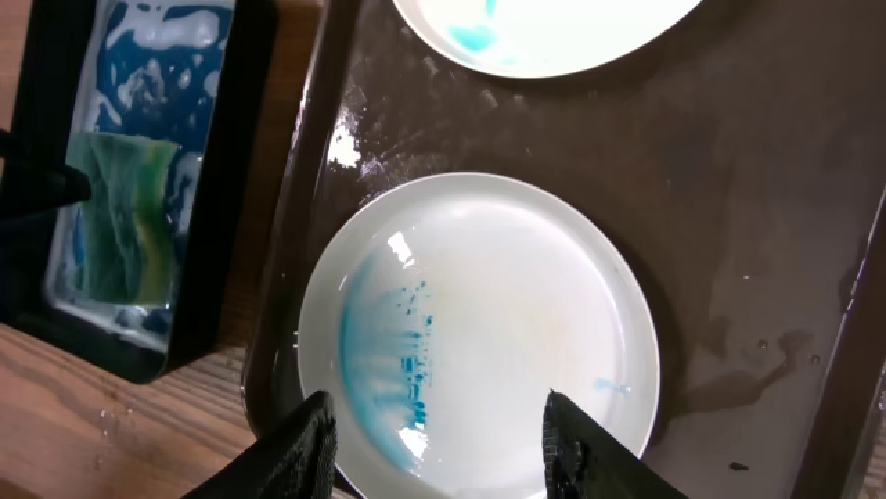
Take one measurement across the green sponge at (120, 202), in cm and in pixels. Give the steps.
Real size ≈ 11.0 cm
Endpoints: (117, 303), (123, 136)
Size in pixels = √((123 - 117)² + (303 - 136)²) = 167 px
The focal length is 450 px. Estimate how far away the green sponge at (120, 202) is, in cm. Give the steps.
Depth = focal length · real size / size in pixels = 450 · 11.0 / 167 = 29.6 cm
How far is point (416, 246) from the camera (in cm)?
25.2
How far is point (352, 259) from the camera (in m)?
0.260
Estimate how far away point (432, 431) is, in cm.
24.7
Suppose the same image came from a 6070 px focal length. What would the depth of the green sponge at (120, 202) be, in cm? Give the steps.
Depth = focal length · real size / size in pixels = 6070 · 11.0 / 167 = 399.8 cm
